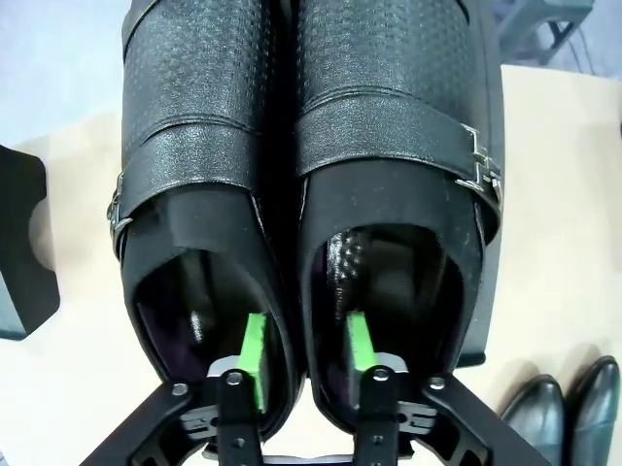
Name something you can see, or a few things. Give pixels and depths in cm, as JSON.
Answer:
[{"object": "boots", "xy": [380, 87], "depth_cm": 9.9}]

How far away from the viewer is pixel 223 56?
106 millimetres

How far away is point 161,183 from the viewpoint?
0.10 m

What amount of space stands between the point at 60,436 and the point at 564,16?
1.39 metres

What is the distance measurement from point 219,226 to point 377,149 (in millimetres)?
49

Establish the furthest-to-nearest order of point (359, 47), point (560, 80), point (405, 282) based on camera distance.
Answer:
point (560, 80), point (405, 282), point (359, 47)

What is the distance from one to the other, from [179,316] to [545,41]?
1397 millimetres

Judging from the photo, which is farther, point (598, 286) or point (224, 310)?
point (598, 286)

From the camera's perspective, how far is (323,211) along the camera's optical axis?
9.8 centimetres

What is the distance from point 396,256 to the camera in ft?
0.43

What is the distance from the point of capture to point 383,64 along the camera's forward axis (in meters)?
0.10

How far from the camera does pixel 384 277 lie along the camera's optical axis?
0.13 metres

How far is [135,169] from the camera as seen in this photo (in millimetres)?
105

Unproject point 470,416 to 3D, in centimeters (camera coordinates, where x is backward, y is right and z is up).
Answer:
(-8.3, 4.5, -5.0)

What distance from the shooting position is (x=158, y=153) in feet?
0.34

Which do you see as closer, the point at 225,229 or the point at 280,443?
the point at 225,229

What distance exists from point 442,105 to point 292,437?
0.30 meters

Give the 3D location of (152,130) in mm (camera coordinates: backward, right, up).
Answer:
(-105, -53, 36)
